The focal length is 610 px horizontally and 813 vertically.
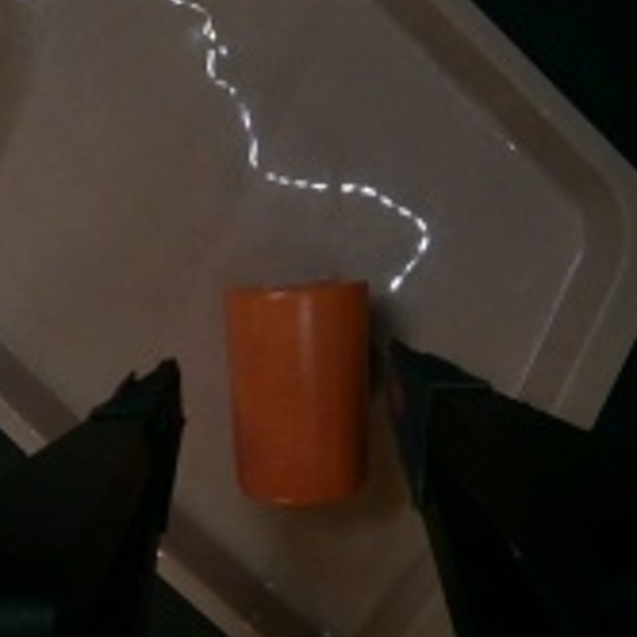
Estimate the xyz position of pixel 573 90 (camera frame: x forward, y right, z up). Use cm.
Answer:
(18.0, 7.3, 4.9)

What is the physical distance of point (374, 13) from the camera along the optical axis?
0.173 m

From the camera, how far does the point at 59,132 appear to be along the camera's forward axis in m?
0.170

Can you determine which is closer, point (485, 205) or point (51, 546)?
point (51, 546)

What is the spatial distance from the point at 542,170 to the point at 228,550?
0.409ft

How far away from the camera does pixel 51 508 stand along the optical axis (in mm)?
80

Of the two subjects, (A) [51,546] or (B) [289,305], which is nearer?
(A) [51,546]

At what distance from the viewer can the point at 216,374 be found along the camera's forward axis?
0.587 feet

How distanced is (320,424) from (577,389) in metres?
0.076

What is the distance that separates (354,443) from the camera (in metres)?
0.154

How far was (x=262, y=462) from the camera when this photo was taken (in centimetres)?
15.3

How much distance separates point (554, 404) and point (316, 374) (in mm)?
72

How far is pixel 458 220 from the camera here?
17.8 centimetres

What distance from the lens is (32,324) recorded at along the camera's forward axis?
175mm

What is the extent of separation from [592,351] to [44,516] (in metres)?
0.148

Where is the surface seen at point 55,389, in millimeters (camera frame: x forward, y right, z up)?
(177, -80, -16)

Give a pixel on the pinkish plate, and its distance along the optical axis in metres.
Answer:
[32,166], 0.171 metres

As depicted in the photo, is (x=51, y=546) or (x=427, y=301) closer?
(x=51, y=546)
